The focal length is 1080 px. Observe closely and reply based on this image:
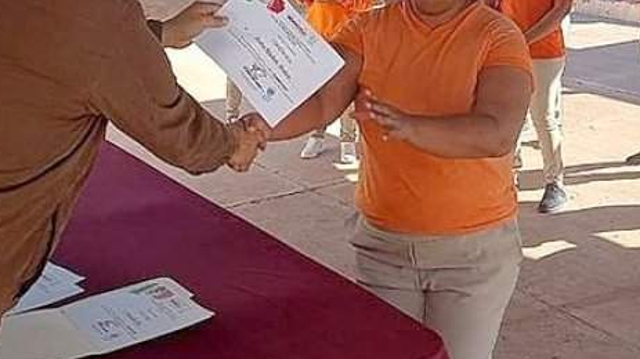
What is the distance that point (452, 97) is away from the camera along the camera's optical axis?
2554 millimetres

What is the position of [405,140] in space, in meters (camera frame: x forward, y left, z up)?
(2.40, -0.19, 0.09)

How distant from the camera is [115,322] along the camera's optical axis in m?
2.23

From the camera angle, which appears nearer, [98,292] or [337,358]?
[337,358]

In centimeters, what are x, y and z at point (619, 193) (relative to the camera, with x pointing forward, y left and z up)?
(594, -166, -8)

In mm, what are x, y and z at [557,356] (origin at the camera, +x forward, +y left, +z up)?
(4028, -881, -657)

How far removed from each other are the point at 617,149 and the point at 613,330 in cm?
285

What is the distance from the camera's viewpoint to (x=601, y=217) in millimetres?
5574

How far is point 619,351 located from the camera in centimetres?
406

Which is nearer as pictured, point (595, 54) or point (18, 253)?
point (18, 253)

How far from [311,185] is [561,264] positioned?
5.79 feet

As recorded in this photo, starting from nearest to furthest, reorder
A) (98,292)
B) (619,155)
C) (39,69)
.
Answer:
1. (39,69)
2. (98,292)
3. (619,155)

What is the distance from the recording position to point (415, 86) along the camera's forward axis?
2.59 m

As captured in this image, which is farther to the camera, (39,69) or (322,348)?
(322,348)

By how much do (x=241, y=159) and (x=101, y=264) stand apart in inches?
25.3

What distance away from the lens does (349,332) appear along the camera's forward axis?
2156 millimetres

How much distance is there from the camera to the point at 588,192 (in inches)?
236

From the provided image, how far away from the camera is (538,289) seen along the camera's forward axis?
184 inches

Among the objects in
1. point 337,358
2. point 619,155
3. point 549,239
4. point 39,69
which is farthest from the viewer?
point 619,155

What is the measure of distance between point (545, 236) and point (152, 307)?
11.1 feet

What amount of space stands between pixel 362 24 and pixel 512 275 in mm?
739

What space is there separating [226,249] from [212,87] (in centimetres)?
609

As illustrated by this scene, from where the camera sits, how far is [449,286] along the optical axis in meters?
2.66
